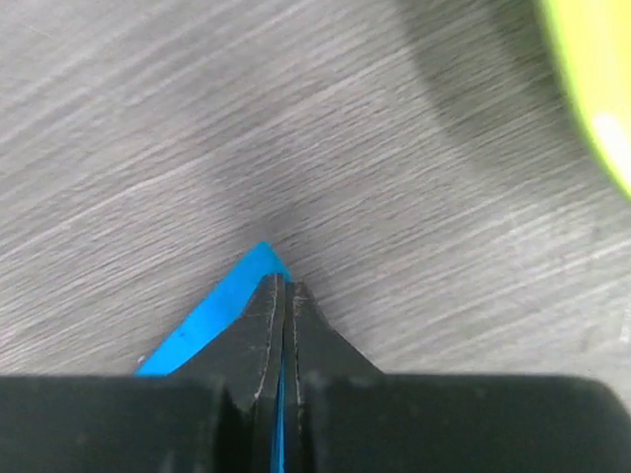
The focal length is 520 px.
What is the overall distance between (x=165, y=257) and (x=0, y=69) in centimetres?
10.5

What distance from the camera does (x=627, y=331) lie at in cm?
18.8

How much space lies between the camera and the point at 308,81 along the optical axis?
0.192 metres

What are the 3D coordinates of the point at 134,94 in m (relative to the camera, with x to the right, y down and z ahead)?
(-0.072, -0.056, 0.202)

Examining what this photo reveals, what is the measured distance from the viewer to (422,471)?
0.031m

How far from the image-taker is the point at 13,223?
8.57 inches

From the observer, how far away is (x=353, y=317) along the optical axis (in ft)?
0.663

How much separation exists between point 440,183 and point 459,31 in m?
0.053

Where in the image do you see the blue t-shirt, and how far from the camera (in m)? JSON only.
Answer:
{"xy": [215, 308], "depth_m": 0.206}

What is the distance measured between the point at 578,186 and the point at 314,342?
132 mm

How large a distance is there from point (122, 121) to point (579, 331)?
0.191m

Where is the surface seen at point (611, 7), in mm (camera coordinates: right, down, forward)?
(97, -76, 173)

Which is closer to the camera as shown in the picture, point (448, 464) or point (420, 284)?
point (448, 464)

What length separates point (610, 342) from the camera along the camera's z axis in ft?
0.622

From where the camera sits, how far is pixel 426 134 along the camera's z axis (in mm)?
189

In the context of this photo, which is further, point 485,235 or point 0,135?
point 0,135

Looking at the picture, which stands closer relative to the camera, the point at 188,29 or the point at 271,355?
the point at 271,355

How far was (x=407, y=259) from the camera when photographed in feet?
0.643
